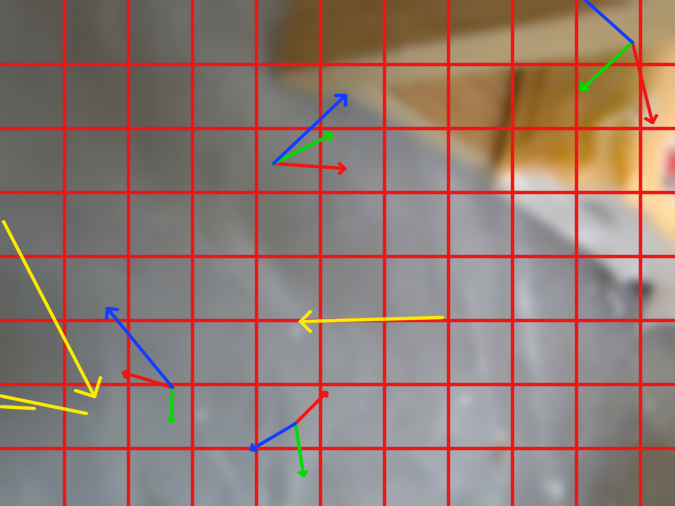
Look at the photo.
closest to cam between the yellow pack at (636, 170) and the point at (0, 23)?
the point at (0, 23)

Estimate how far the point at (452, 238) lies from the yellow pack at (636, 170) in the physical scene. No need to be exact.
7 centimeters

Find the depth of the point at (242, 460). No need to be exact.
16 centimeters

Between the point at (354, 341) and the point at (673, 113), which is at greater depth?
the point at (354, 341)

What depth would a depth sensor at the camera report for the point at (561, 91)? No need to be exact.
17 centimeters

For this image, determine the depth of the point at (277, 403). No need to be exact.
17 centimeters

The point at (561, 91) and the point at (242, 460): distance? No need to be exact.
13 centimeters

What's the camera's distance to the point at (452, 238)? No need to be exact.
20 centimeters

